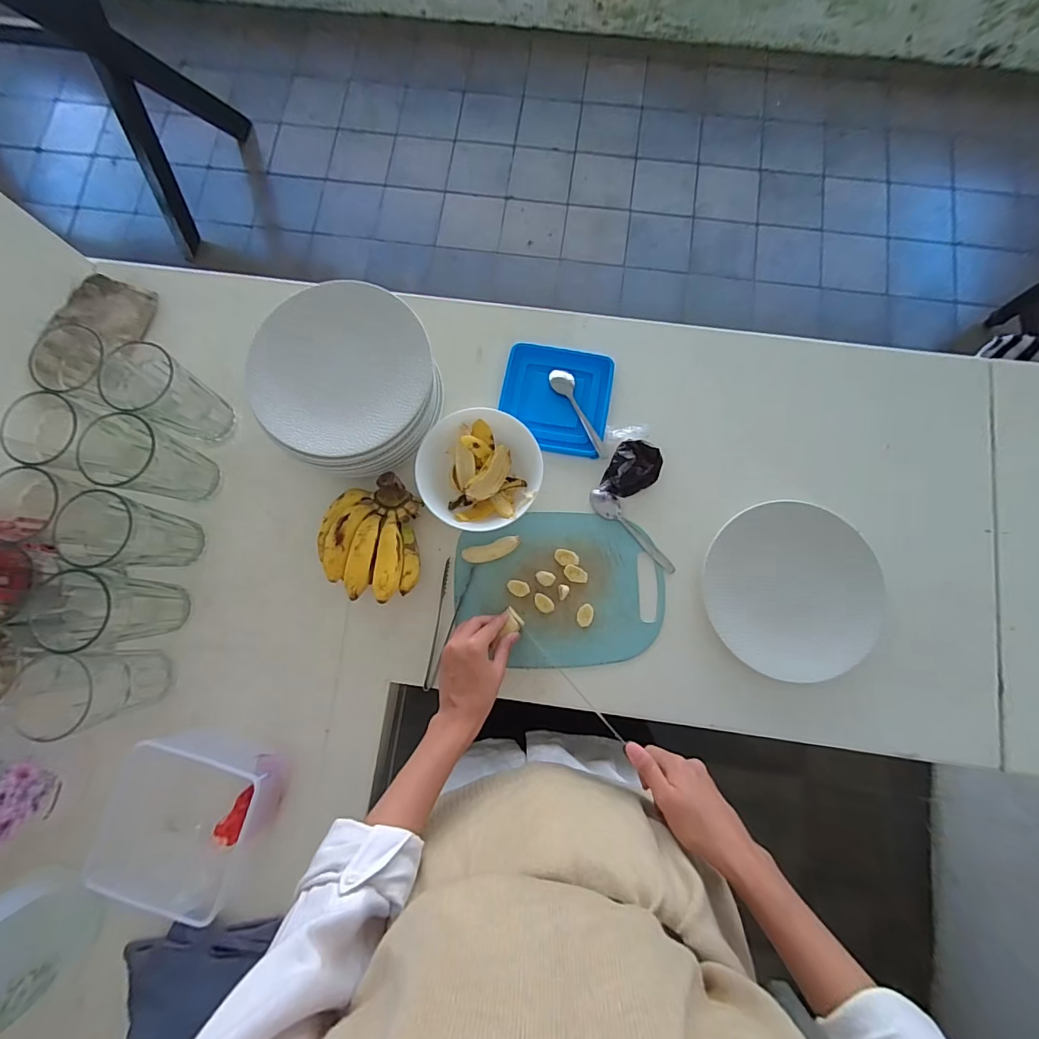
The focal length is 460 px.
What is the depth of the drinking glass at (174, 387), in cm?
54.8
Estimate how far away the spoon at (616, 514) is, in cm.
57.3
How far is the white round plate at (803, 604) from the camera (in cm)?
53.9
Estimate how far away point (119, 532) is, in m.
0.479
